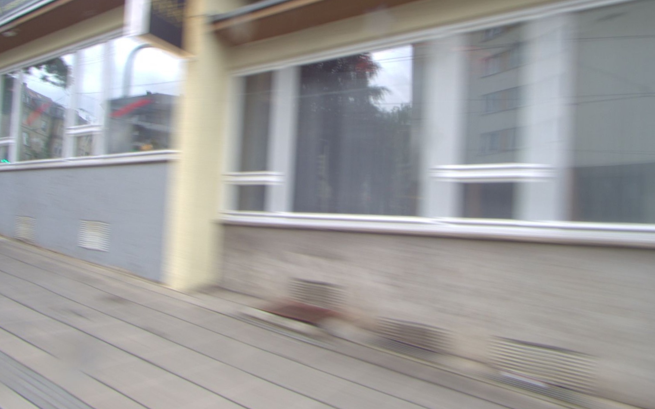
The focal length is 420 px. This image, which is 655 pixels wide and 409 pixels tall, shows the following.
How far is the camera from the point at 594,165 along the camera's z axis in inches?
178

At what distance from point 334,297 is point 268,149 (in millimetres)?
2670

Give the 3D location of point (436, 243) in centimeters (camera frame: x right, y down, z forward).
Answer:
(122, 42, 481)

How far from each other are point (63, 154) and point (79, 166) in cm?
142

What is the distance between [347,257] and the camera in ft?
17.7

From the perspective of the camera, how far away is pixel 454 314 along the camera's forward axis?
184 inches

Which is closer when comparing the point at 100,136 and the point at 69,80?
the point at 100,136

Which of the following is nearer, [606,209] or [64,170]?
[606,209]

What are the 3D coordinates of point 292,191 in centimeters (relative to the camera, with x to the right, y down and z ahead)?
(-53, -18, 649)

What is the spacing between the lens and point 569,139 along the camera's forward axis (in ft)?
15.2

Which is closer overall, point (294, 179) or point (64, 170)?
point (294, 179)

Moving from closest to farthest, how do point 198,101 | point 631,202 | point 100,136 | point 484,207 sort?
point 631,202 → point 484,207 → point 198,101 → point 100,136

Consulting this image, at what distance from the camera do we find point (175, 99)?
24.2ft

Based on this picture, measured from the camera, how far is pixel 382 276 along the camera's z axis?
16.9 feet

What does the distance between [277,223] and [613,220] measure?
4063 mm

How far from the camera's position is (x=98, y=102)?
8.58m

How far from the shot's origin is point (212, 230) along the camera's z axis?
259 inches

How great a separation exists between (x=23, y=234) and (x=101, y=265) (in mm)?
2949

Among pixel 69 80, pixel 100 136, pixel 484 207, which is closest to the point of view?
pixel 484 207

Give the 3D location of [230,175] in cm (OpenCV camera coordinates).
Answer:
(-156, -45, 682)

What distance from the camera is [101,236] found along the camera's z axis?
24.0 feet

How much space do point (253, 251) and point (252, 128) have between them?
2.08 metres

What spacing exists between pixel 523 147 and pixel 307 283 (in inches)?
122
